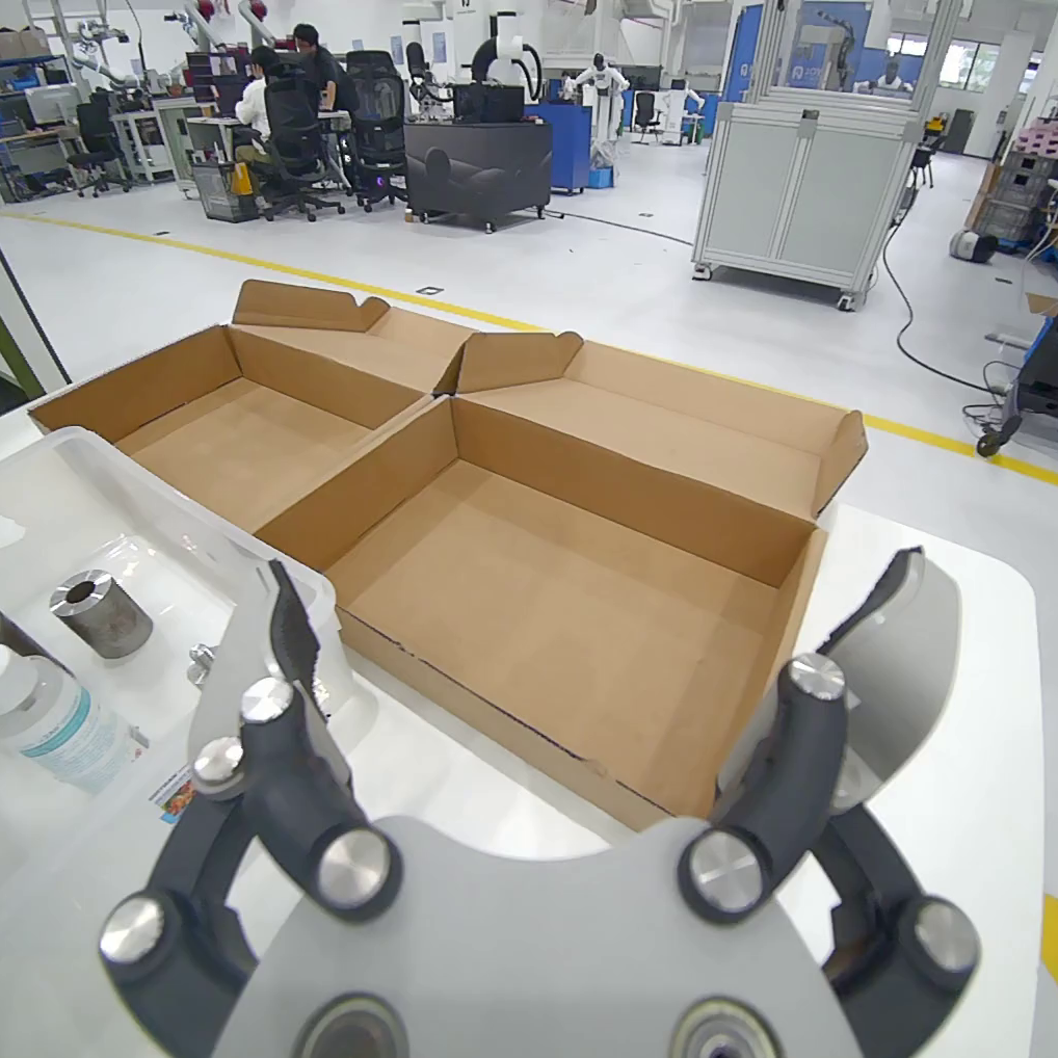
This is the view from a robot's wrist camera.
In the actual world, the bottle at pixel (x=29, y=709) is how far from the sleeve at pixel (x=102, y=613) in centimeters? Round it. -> The 3D distance between the bottle at pixel (x=29, y=709) and the sleeve at pixel (x=102, y=613) comes to 10 centimetres.
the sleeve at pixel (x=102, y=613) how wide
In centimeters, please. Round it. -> The true width of the sleeve at pixel (x=102, y=613) is 4 centimetres.
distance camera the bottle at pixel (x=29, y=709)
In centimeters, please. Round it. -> The scene depth at the bottle at pixel (x=29, y=709) is 22 centimetres.
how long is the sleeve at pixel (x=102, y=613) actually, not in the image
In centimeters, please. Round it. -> Measured end to end, the sleeve at pixel (x=102, y=613) is approximately 6 centimetres.
